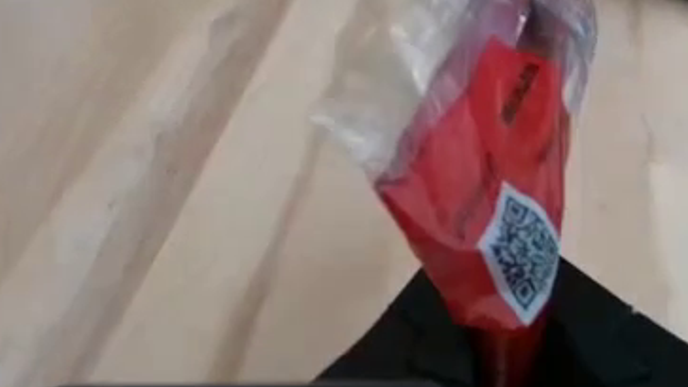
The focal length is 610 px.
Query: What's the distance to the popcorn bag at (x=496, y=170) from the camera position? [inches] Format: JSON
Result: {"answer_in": 2.9}
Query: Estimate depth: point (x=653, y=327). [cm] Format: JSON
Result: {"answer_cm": 6.7}
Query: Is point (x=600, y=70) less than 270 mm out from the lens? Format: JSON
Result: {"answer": false}
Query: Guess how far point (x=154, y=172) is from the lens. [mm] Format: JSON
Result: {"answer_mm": 288}
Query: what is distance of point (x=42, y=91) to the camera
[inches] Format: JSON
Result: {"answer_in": 12.0}
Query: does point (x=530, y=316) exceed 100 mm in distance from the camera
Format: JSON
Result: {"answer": false}
